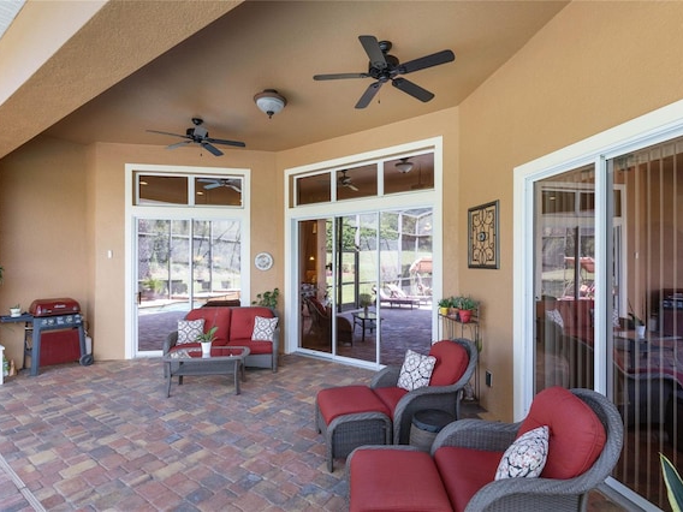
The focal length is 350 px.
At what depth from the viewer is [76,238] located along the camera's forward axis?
6070 millimetres

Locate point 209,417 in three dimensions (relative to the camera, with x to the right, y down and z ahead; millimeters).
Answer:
(-1366, 1685, 3726)

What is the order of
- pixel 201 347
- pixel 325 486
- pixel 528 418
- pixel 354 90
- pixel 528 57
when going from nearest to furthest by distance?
pixel 528 418 → pixel 325 486 → pixel 528 57 → pixel 354 90 → pixel 201 347

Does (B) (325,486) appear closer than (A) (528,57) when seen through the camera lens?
Yes

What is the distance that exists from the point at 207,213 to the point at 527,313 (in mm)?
5248

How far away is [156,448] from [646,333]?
386 centimetres

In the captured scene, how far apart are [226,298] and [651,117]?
6.08 meters

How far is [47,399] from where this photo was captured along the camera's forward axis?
14.0 ft

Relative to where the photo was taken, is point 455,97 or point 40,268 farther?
point 40,268

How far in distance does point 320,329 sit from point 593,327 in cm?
429

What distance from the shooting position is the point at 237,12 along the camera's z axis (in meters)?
2.75

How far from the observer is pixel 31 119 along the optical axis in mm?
3736

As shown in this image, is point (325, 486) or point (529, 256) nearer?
point (325, 486)

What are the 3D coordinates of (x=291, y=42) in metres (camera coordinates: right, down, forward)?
(-0.44, -1.88, 3.14)

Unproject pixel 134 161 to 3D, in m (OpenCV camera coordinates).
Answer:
(-3.51, -1.60, 6.10)

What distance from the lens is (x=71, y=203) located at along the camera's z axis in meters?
6.04

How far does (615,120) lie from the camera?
2.27 meters

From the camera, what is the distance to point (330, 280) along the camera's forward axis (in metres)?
6.00

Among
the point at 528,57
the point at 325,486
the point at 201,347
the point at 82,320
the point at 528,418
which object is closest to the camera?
the point at 528,418

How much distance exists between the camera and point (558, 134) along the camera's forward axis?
2.80 meters

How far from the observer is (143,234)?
6.21 meters

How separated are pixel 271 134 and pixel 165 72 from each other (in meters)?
1.97

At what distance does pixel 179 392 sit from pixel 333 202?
346 cm
